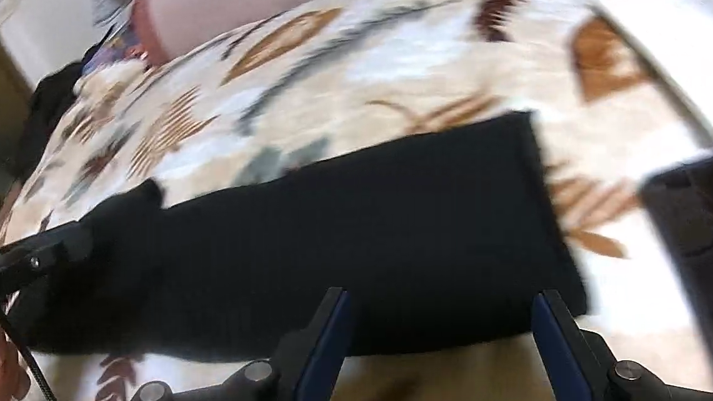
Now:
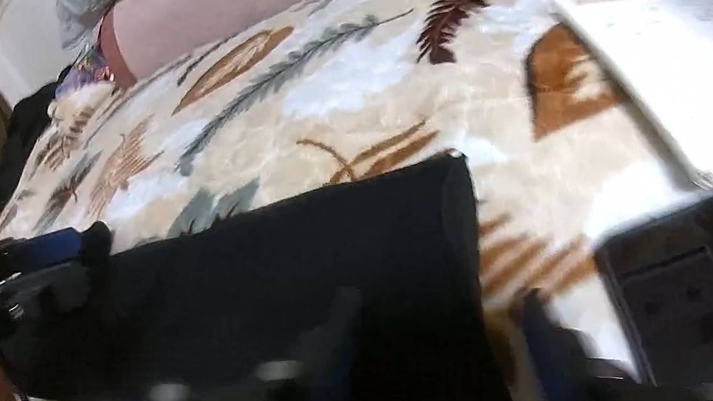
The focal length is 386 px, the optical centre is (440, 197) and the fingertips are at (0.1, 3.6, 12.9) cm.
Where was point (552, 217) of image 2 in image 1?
[601, 164]
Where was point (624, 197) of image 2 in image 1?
[658, 150]
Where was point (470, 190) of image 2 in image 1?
[534, 141]
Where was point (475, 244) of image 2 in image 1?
[542, 181]
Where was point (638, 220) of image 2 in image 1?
[672, 166]
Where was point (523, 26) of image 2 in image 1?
[564, 15]
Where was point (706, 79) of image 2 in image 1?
out of view
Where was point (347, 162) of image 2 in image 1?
[419, 119]
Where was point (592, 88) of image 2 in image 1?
[626, 67]
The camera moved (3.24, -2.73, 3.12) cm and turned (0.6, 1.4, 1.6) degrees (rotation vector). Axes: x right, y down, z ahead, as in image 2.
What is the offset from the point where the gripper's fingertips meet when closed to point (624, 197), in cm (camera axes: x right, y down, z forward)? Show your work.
Same point in image 1: (658, 150)
Lens distortion: too large to triangulate
Depth ~ 16.2 cm
Right of the camera ~ 8.4 cm
Down from the camera ~ 0.0 cm
From the fingertips = (right, down, depth) - fingertips = (8.4, 0.0, 16.2) - (0.1, 3.6, 12.9) = (8.3, -3.6, 3.3) cm
Would the fingertips close on that exact spot? no
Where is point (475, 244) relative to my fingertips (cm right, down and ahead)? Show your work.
Same point in image 1: (542, 181)
Lens distortion: small
Without the rotation = (542, 181) rotated by (-0.6, -1.4, -1.6) degrees = (532, 182)
Parallax in y = 182 - 244 = -62 px
Pixels from centre = 182 - 197 = -15 px
Depth = (focal length * move down - pixels from centre * move ahead) / parallax = (386 * (-2.73) - (-15) * 3.12) / (-62) = (-1053.78 - (-46.8)) / (-62) = -1006.98 / (-62) = 16.2 cm
Right of the camera = (x - centre x) * depth / focal length = (475 - 440) * 16.2 / 386 = 1.5 cm
Down from the camera = (y - centre y) * depth / focal length = (244 - 197) * 16.2 / 386 = 2.0 cm
From the fingertips = (right, down, depth) - fingertips = (1.5, 2.0, 16.2) - (0.1, 3.6, 12.9) = (1.4, -1.6, 3.3) cm
Would the fingertips close on that exact spot? no
